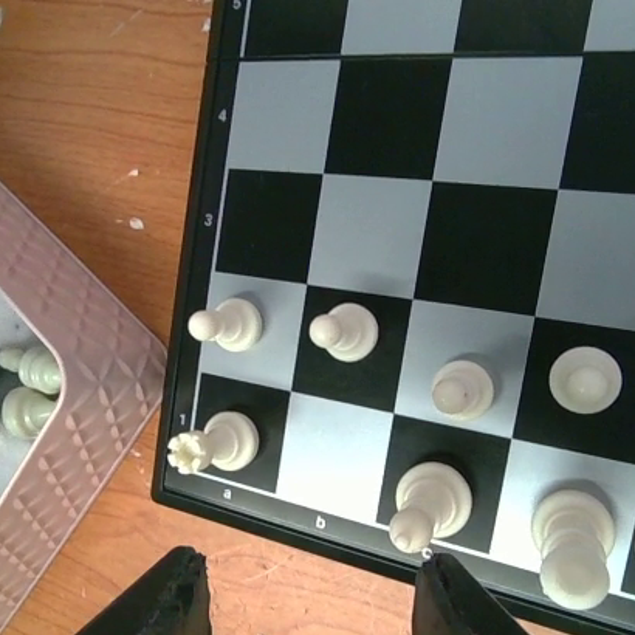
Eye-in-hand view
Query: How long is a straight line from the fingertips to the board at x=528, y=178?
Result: About 11 cm straight-line.
